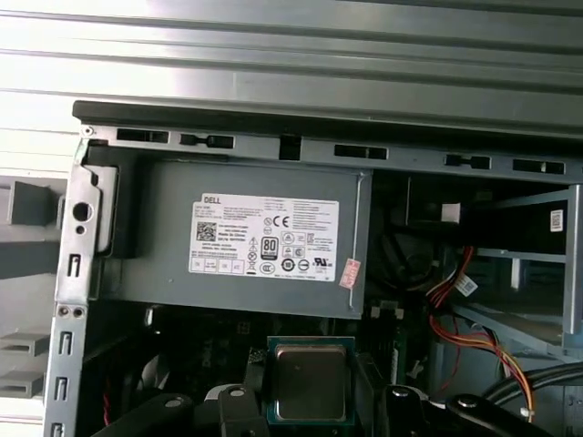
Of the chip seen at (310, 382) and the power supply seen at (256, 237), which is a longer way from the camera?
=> power supply
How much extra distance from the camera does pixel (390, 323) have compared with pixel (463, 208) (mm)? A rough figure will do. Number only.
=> 124
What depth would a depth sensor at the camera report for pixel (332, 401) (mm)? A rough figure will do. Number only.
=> 149
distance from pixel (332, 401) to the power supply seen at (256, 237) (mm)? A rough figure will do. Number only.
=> 87
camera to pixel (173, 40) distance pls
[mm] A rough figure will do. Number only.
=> 359
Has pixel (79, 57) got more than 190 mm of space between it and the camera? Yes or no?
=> yes
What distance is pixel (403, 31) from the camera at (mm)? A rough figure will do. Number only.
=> 359
